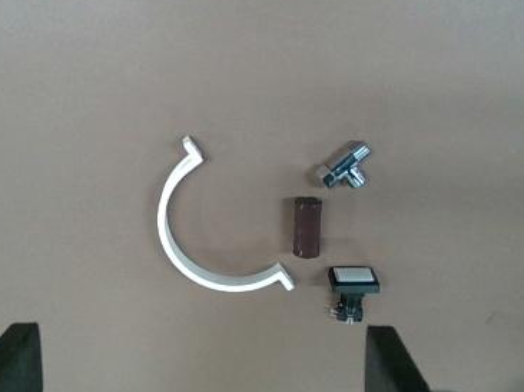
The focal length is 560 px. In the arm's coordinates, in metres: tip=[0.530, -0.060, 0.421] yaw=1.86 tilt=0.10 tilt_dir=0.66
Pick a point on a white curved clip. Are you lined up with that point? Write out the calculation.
White curved clip: pixel (225, 283)
Spot straight below the gripper: (213, 135)
Error right in the picture ≈ 0.007 m
Error up in the picture ≈ -0.162 m
Picture right, in the arm's axes = (cos(yaw), sin(yaw)) = (cos(1.86), sin(1.86)) = (-0.285, 0.958)
Picture up, in the arm's axes = (-sin(yaw), cos(yaw)) = (-0.958, -0.285)
Move = error right × picture right + error up × picture up = 0.007 × (-0.285, 0.958) + (-0.162) × (-0.958, -0.285) = (0.153, 0.053) m
Target = tip + move = (0.530, -0.060) + (0.153, 0.053) = (0.683, -0.007) m
Distance to move = √(0.153² + 0.053²) = 0.162 m
Lined up (within 0.02 m)? 0.162 ≥ 0.02, so no
